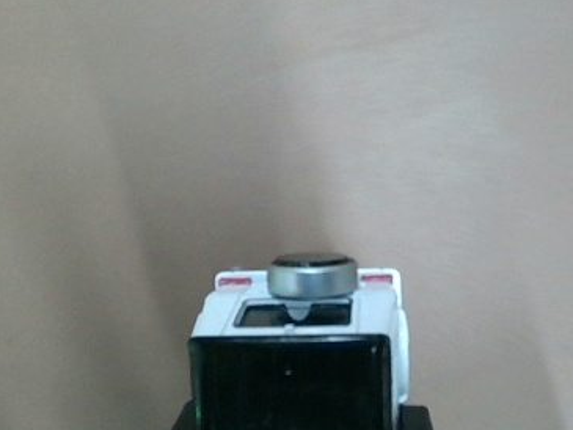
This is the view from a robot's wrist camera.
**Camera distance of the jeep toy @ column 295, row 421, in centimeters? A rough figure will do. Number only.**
13

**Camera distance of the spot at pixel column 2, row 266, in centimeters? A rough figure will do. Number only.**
27

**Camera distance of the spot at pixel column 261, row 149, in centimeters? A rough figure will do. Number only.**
26

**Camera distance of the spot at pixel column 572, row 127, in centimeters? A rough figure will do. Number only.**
25

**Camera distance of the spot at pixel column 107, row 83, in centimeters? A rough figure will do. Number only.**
26

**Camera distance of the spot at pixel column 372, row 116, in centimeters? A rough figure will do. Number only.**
25

